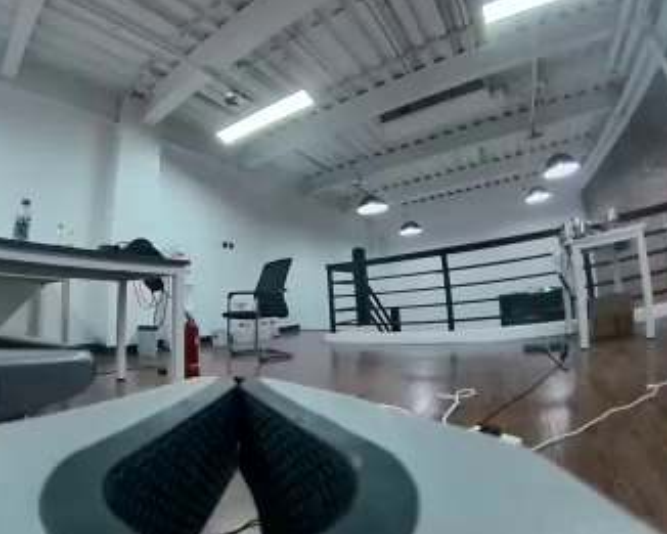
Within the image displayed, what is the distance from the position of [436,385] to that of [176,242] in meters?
3.078

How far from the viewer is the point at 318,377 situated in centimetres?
210.7

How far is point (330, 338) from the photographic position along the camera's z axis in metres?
3.903

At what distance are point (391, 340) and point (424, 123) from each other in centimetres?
270.4

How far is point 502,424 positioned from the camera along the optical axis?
113.9cm

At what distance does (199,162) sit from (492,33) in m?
3.885

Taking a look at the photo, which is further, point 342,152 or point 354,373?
point 342,152

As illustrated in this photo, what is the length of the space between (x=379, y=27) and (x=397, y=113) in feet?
4.835

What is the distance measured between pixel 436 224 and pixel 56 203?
7406 mm

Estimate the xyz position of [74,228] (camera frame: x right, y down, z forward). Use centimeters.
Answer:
(-246.2, -31.3, 225.7)

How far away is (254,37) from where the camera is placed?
2033 millimetres

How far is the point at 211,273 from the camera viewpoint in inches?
150.83

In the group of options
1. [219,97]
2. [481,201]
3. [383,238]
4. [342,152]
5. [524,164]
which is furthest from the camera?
[383,238]

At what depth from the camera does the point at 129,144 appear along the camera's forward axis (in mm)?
2608

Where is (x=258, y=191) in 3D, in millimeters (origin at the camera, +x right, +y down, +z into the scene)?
(-1186, -1231, 4799)

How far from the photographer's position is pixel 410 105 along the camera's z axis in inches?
152.36

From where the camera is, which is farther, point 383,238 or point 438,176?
point 383,238

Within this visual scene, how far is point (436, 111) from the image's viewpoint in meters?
3.597

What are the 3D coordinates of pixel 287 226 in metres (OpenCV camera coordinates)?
(-0.806, -0.727, 5.456)

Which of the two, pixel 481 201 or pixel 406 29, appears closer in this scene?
pixel 406 29

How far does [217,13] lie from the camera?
6.514 ft

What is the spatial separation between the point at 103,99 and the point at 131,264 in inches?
106.61

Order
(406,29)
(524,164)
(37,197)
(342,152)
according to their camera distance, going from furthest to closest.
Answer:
(524,164) > (342,152) > (406,29) > (37,197)
